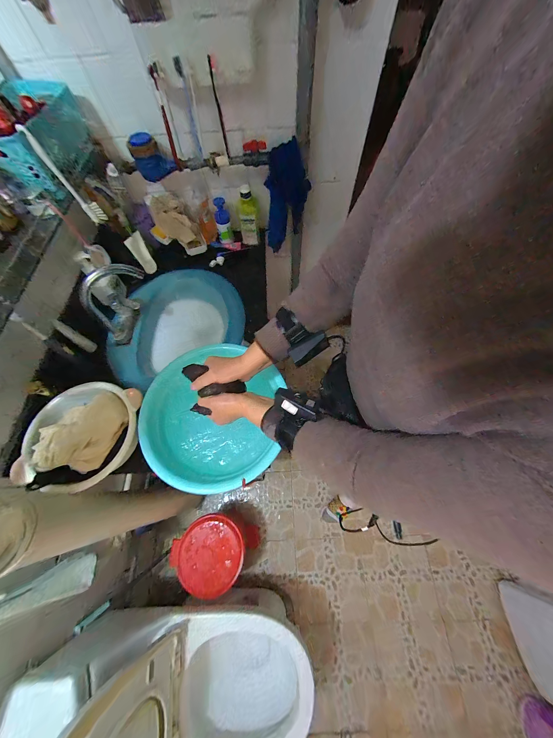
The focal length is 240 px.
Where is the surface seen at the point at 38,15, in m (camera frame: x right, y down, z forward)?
(-0.482, -0.716, 0.478)

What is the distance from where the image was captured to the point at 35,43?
20.53 inches

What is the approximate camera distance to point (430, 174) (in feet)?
0.59

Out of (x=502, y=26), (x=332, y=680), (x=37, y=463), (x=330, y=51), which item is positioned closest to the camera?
(x=502, y=26)

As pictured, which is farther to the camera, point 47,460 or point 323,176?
point 323,176

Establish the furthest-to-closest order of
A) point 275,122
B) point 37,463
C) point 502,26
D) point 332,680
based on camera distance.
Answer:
point 332,680
point 275,122
point 37,463
point 502,26

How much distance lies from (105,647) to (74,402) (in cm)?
61.5

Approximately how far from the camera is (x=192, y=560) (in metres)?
0.80

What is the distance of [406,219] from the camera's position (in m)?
0.20

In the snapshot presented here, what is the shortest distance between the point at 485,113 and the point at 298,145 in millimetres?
747

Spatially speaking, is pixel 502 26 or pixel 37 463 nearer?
pixel 502 26

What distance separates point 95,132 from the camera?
2.124 feet

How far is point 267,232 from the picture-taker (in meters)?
0.88

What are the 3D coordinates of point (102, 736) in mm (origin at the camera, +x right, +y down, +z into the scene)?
(-328, 694, 446)

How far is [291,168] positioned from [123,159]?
513 mm

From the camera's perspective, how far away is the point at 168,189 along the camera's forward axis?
29.76 inches

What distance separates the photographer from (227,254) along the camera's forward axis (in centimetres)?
88.2

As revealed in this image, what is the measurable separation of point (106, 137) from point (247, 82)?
421 mm

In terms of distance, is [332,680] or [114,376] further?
[332,680]

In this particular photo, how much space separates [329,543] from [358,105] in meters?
1.58

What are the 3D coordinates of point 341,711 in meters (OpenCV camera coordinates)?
(0.234, 1.234, 0.849)

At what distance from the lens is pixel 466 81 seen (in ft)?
0.50

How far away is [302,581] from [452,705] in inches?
24.20
